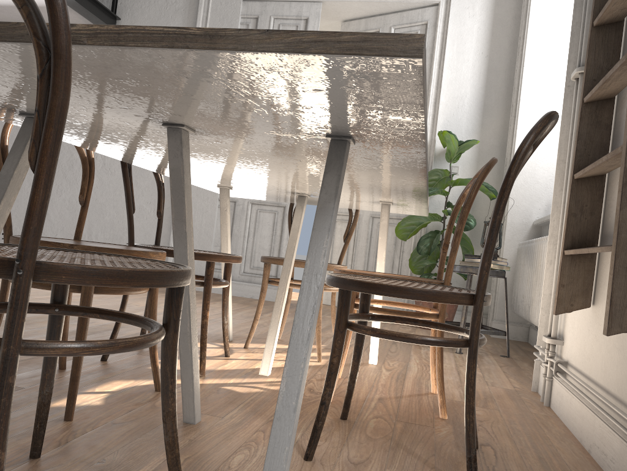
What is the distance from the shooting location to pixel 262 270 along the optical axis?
16.7 ft

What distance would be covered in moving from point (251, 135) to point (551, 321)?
5.29ft

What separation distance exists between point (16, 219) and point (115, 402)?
15.8 feet

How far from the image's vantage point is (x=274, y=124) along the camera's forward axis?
1.09 metres

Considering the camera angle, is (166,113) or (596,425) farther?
(596,425)

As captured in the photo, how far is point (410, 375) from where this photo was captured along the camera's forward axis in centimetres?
246

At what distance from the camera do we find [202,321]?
2.04 m

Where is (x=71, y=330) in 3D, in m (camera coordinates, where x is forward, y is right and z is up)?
(2.55, -1.14, -0.43)

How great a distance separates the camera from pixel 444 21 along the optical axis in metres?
4.79

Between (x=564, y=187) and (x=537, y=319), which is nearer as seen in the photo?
(x=564, y=187)

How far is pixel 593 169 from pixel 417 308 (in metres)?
0.83

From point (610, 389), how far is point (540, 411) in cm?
54

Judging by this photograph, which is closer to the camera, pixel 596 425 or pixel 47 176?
pixel 47 176

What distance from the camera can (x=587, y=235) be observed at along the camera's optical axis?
182 cm

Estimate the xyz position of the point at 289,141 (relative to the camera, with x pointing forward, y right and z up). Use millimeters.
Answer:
(1254, -54, 226)

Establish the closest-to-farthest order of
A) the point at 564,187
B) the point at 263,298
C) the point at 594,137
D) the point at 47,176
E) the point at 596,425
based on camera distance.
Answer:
the point at 47,176
the point at 596,425
the point at 594,137
the point at 564,187
the point at 263,298

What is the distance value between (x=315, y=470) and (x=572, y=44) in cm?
218

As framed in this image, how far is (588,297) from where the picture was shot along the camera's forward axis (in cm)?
182

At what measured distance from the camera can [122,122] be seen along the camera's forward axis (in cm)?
126

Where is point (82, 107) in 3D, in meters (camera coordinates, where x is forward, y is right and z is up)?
(1.15, -0.49, 0.28)

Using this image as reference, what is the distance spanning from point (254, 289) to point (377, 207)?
2628mm

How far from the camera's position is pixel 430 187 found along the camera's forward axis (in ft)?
15.1

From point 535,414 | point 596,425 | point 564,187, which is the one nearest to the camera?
point 596,425
